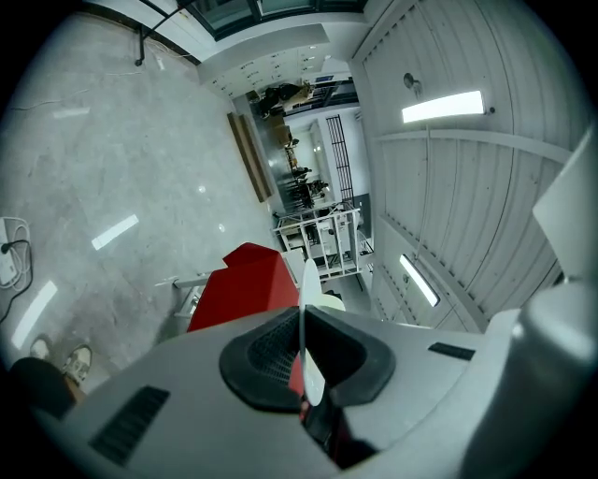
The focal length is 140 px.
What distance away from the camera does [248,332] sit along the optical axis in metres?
0.07

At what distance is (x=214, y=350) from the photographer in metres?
0.05

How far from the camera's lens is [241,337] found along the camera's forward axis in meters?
0.06
